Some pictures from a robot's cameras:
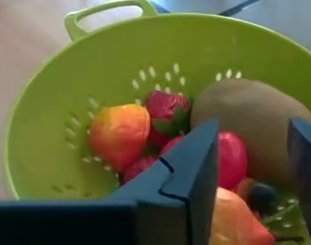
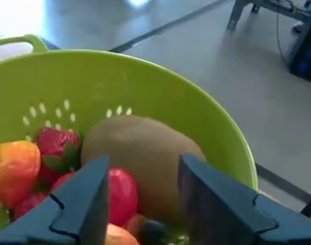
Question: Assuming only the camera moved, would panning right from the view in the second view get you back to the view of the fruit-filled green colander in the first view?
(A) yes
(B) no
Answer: B

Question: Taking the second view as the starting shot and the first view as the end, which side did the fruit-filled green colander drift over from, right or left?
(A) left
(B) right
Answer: A

